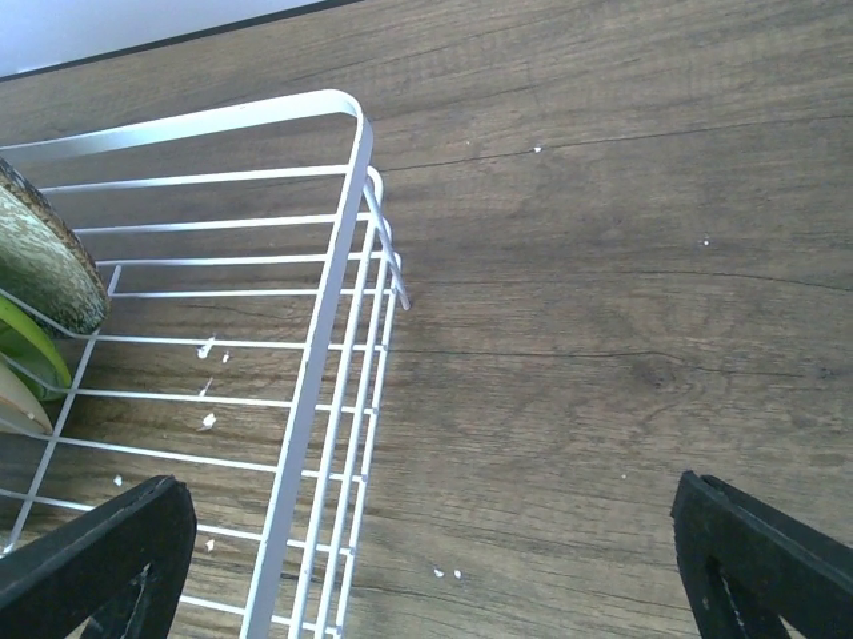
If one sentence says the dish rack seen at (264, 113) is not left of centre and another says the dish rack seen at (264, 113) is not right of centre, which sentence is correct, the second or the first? the second
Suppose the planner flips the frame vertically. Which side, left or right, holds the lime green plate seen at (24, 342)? left
